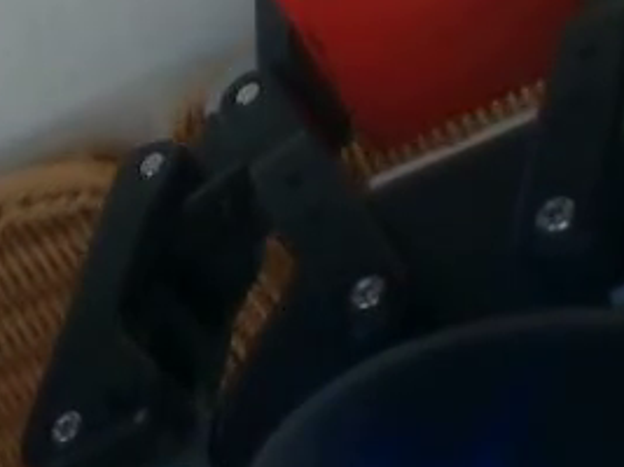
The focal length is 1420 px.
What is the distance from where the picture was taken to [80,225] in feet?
1.672

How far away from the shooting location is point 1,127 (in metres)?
0.494

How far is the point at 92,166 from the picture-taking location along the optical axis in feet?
1.436

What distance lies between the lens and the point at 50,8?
465 mm

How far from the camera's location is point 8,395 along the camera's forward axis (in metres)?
0.560

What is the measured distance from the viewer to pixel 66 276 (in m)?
0.524
